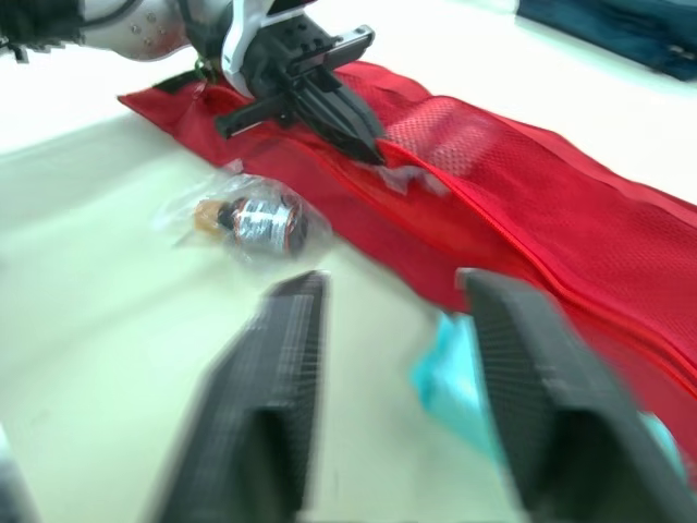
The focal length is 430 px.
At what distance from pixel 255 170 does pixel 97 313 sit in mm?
130

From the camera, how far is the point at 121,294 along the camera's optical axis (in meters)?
0.223

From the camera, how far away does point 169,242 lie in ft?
0.817

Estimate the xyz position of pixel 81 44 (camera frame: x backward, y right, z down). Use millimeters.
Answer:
(-269, -172, -137)

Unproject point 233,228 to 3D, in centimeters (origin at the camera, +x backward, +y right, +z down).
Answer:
(-25.5, -7.0, -1.9)

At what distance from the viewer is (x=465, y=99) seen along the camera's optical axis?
0.367 metres

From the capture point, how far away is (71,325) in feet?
0.685

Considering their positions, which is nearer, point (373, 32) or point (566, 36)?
point (373, 32)

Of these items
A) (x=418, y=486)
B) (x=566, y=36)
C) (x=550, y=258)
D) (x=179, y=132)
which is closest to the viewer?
(x=418, y=486)

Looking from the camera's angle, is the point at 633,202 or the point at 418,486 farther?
the point at 633,202

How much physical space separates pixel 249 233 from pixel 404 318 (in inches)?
4.10

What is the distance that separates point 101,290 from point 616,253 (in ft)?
0.935

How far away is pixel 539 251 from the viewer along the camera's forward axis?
9.08 inches

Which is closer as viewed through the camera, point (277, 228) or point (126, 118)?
point (277, 228)

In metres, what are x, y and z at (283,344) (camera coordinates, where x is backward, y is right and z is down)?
(-0.067, -0.011, 0.013)

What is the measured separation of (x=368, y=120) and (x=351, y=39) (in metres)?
0.064

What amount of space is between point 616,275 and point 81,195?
0.328 m

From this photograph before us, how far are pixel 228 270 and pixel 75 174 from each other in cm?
14.7

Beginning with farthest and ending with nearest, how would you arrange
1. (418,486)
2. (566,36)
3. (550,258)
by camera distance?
(566,36) → (550,258) → (418,486)

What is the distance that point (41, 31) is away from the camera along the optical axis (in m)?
0.248

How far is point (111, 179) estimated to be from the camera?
28.8 centimetres

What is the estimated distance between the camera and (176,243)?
0.249 meters

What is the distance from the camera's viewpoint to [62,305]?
0.217m
